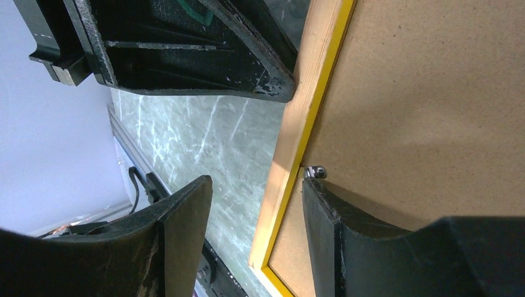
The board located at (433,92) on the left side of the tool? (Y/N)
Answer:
N
